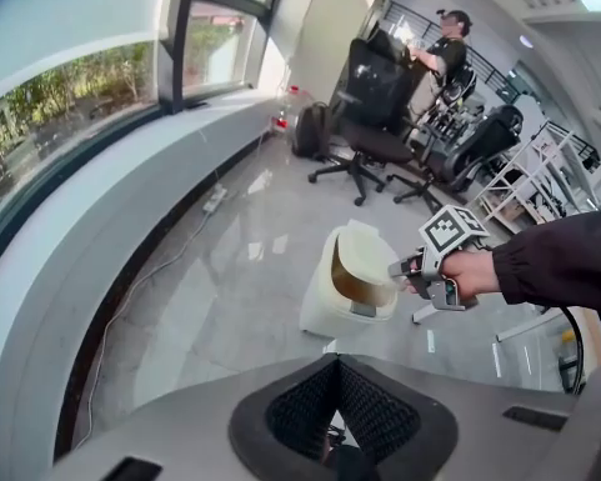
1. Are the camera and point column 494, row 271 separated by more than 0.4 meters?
no
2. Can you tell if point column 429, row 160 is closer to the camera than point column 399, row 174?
yes
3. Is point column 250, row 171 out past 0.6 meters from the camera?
yes
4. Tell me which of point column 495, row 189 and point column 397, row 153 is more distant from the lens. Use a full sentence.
Comparing point column 495, row 189 with point column 397, row 153, the object at greater depth is point column 495, row 189.
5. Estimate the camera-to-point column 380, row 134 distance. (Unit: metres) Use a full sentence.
Point column 380, row 134 has a depth from the camera of 1.20 meters.
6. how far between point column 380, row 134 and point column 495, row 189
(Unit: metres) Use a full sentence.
Taking depth into account, point column 380, row 134 and point column 495, row 189 are 2.76 meters apart.
